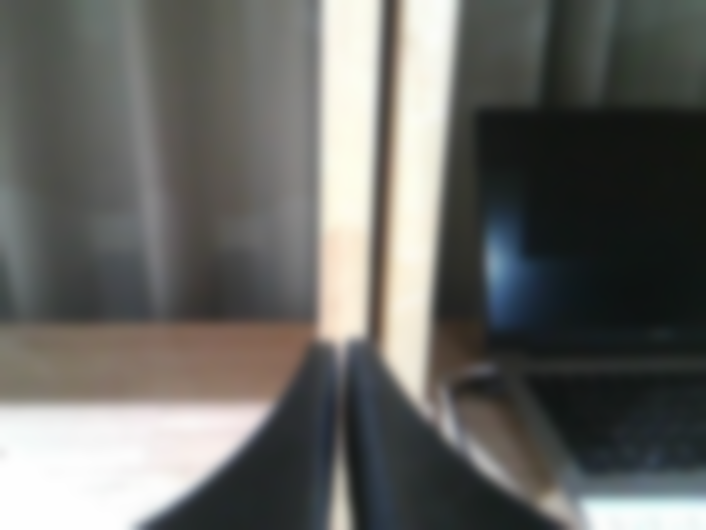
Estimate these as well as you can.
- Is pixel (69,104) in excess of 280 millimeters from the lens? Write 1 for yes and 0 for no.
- 1
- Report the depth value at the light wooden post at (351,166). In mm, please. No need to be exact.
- 205 millimeters
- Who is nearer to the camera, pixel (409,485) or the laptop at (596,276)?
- pixel (409,485)
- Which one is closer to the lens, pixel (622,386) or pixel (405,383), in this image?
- pixel (405,383)
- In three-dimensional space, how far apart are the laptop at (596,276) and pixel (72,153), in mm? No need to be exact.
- 499 millimeters
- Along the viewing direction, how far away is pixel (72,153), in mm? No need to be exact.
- 544 millimeters
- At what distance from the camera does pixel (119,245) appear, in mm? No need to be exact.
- 574 millimeters
